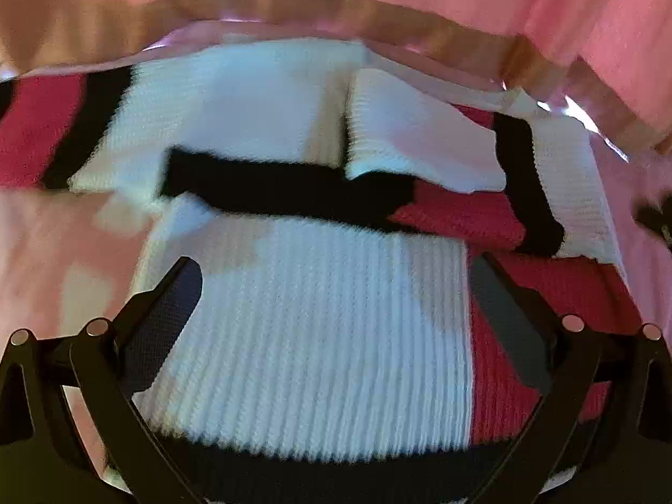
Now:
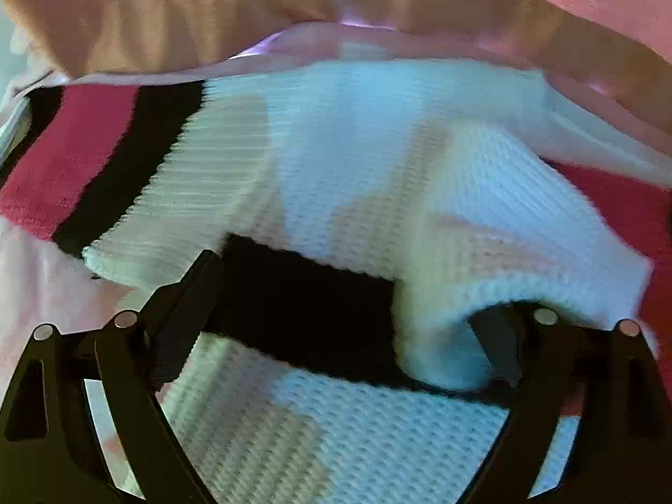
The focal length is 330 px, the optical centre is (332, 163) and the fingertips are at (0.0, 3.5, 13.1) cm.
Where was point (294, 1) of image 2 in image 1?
[193, 8]
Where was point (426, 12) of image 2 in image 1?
[279, 10]
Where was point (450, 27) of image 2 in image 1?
[296, 17]
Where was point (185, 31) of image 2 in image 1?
[115, 31]
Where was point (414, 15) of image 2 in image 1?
[271, 12]
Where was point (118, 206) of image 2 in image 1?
[85, 151]
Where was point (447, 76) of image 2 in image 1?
[297, 48]
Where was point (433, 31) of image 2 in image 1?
[285, 21]
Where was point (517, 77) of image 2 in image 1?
[343, 45]
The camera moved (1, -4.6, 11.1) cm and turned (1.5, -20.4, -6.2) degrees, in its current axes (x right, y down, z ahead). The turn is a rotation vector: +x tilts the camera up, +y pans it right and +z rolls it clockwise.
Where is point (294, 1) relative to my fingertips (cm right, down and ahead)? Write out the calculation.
Same point in image 1: (193, 8)
Lens distortion: too large to triangulate
Estimated depth ≈ 20.2 cm
Right of the camera ≈ -2.6 cm
Down from the camera ≈ -10.9 cm
Offset = (right, down, depth) − fingertips = (-2.6, -10.9, 20.2) − (0.0, 3.5, 13.1) = (-2.6, -14.4, 7.1) cm
Would closing now pinch that exact spot? no
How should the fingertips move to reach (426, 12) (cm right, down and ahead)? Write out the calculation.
Same point in image 1: (279, 10)
Lens distortion: too large to triangulate
Estimated depth ≈ 19.3 cm
Right of the camera ≈ 6.1 cm
Down from the camera ≈ -9.8 cm
Offset = (right, down, depth) − fingertips = (6.1, -9.8, 19.3) − (0.0, 3.5, 13.1) = (6.1, -13.3, 6.2) cm
Would closing now pinch that exact spot? no
